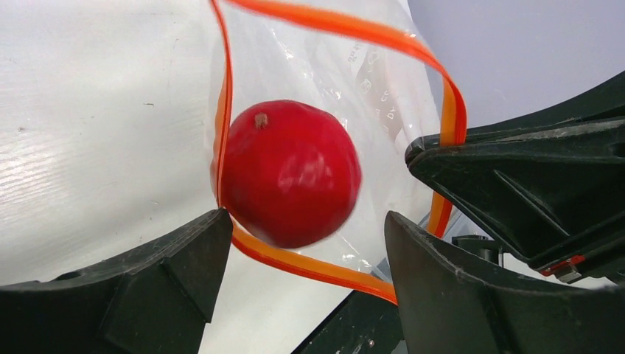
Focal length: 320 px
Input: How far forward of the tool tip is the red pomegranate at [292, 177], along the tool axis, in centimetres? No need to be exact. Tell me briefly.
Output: The approach depth from the fingertips to the red pomegranate at [292, 177] is about 1 cm.
